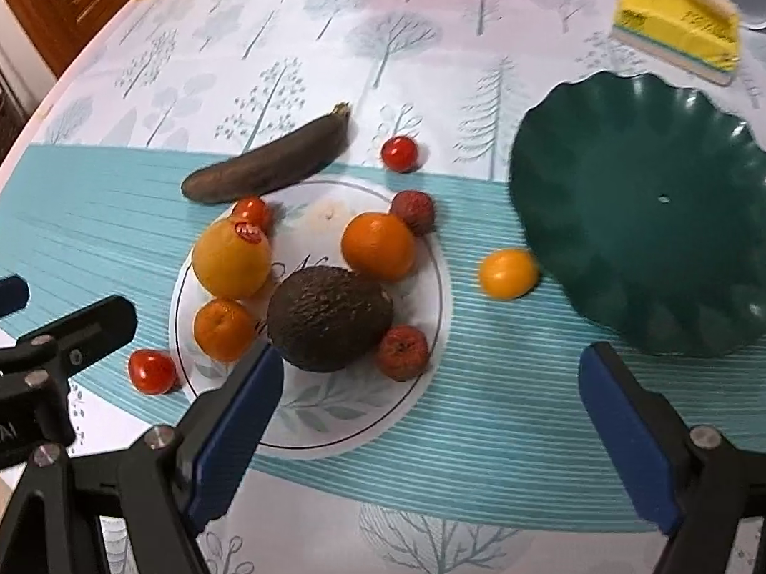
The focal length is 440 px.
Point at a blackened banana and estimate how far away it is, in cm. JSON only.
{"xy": [268, 170], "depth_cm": 30.3}
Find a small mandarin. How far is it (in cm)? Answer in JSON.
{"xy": [508, 274], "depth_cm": 24.8}
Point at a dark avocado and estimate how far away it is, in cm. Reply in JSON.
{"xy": [330, 319], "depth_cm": 21.4}
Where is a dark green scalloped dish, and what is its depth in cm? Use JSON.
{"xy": [658, 215], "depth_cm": 28.4}
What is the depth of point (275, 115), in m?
0.36
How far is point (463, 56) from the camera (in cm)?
38.6
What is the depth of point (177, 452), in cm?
6.9
